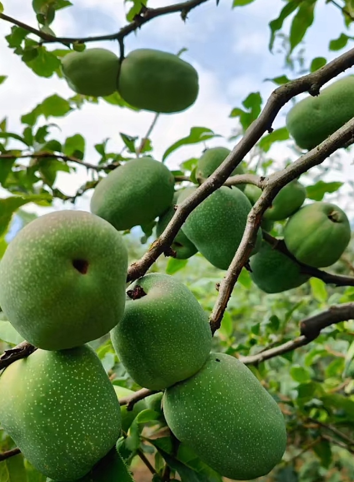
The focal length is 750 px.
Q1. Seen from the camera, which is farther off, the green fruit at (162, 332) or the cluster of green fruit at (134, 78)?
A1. cluster of green fruit

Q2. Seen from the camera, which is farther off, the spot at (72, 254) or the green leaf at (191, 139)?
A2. green leaf at (191, 139)

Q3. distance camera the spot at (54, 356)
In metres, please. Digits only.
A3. 0.427

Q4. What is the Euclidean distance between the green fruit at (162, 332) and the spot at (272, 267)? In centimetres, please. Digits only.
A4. 18.9

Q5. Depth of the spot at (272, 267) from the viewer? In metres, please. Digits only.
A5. 0.610

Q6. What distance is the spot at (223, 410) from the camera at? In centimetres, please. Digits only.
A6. 44.6

